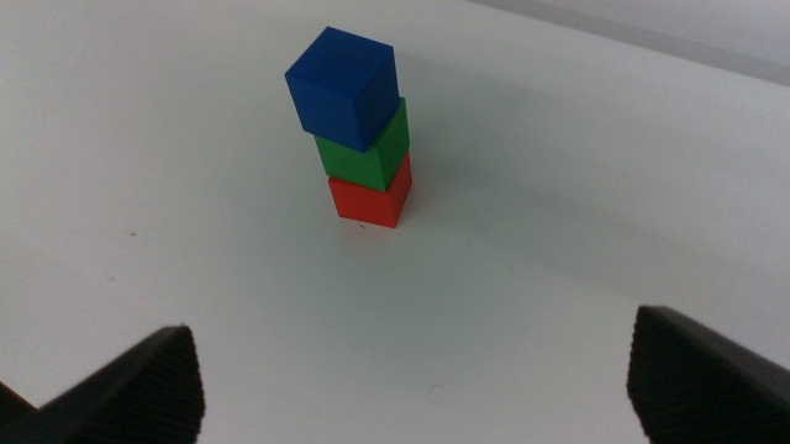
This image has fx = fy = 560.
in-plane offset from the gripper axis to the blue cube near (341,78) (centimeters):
3.9 to the left; 3.8 up
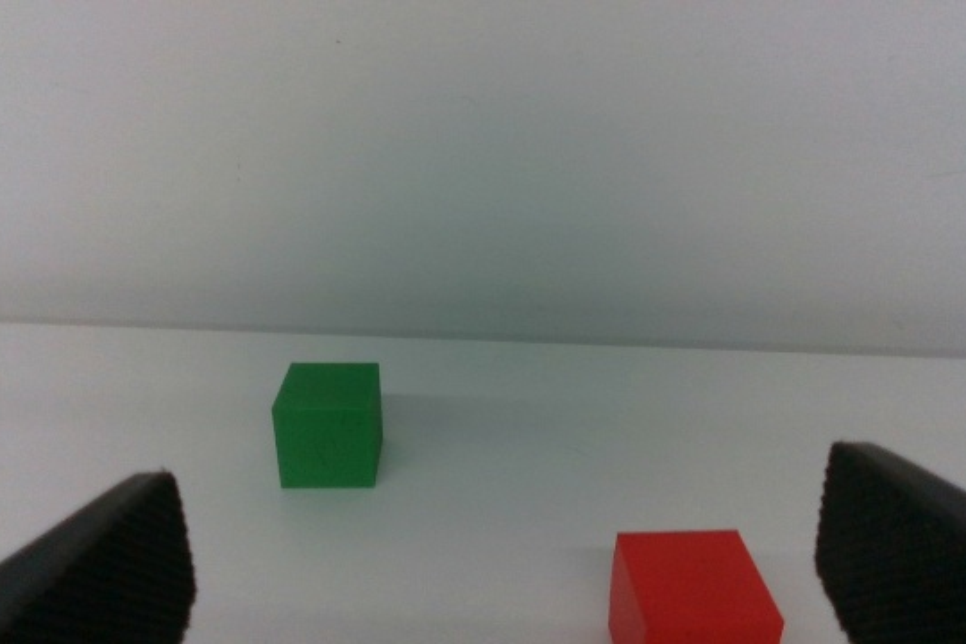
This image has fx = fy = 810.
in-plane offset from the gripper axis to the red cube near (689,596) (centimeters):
7.1 to the right; 12.0 down
